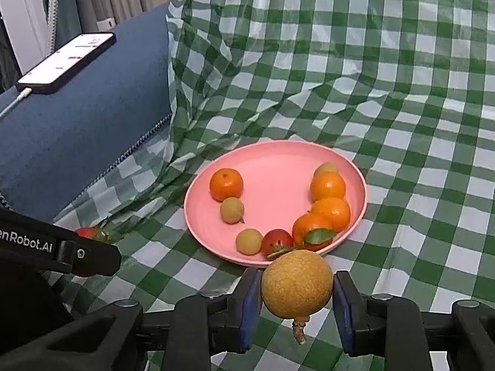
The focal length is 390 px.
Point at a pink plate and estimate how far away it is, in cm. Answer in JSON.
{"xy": [280, 163], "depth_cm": 48.2}
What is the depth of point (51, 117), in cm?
38.1
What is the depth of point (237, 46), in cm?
65.4
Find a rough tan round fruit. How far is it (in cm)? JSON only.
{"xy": [296, 283], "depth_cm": 12.6}
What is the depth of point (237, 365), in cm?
29.4
